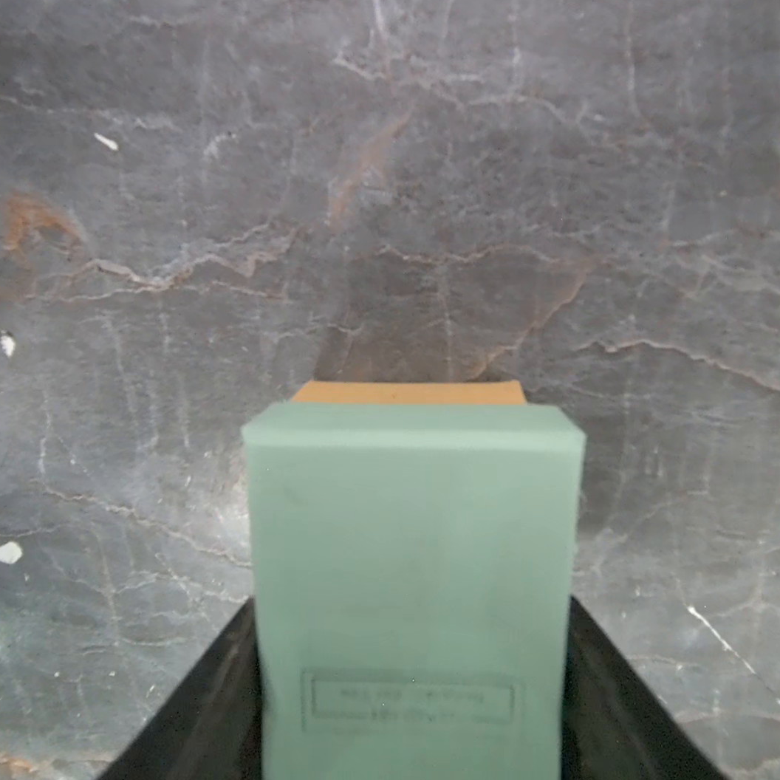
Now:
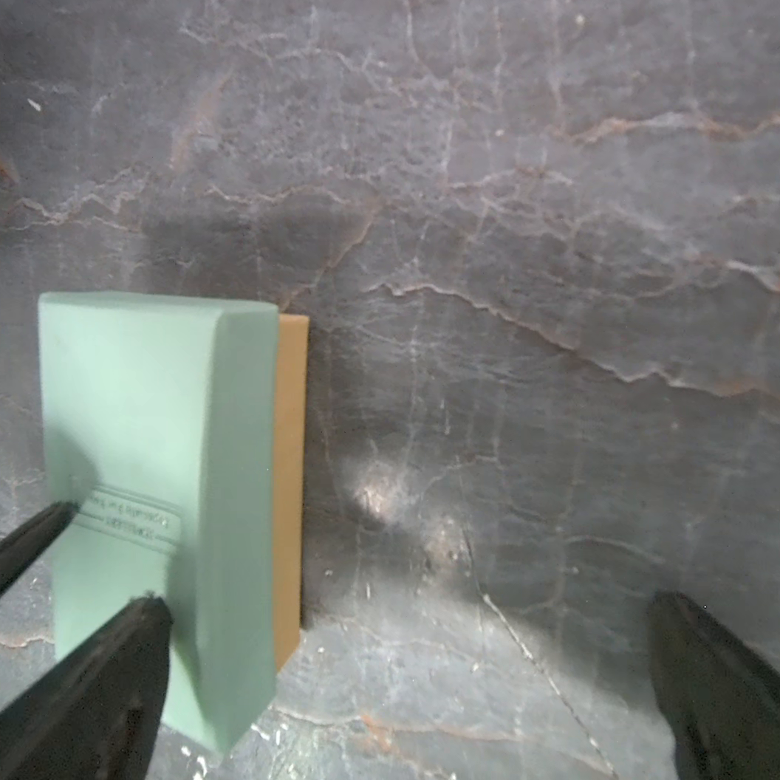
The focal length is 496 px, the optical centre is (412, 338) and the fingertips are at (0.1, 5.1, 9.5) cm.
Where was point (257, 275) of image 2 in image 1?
[446, 340]
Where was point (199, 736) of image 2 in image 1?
out of view
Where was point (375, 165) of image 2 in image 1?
[589, 223]
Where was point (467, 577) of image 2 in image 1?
[674, 596]
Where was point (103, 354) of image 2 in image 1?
[369, 503]
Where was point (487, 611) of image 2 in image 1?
[692, 620]
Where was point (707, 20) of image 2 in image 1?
out of view
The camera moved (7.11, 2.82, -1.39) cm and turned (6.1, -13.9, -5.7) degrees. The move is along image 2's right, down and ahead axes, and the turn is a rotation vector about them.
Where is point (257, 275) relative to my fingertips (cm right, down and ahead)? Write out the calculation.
Match in image 1: (446, 340)
Lens distortion: small
Corrected for the turn = (446, 340) rotated by (-6.1, 13.9, 5.7) degrees = (569, 404)
Parallax in x = 569 - 257 = 312 px
Pixels from centre = 569 - 412 = 157 px
Depth = (focal length * move right - pixels from centre * move ahead) / parallax = (496 * 7.11 - 157 * (-1.39)) / 312 = (3526.56 - (-218.23)) / 312 = 3744.79 / 312 = 12.0 cm
Right of the camera = (x - centre x) * depth / focal length = (257 - 412) * 12.0 / 496 = -3.8 cm
Down from the camera = (y - centre y) * depth / focal length = (275 - 338) * 12.0 / 496 = -1.5 cm
Offset = (right, down, depth) - fingertips = (-3.8, -1.5, 12.0) - (0.1, 5.1, 9.5) = (-3.9, -6.6, 2.5) cm
Is that point where the fingertips would close? no
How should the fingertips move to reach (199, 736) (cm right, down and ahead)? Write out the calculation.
Match in image 1: out of view, so can't triangulate
Depth by eye: about 9.5 cm
Right of the camera: about -4.1 cm
Down from the camera: about 7.2 cm
Offset = (right, down, depth) - fingertips = (-4.1, 7.2, 9.5) - (0.1, 5.1, 9.5) = (-4.2, 2.1, 0.0) cm
Is that point where the fingertips would close? no
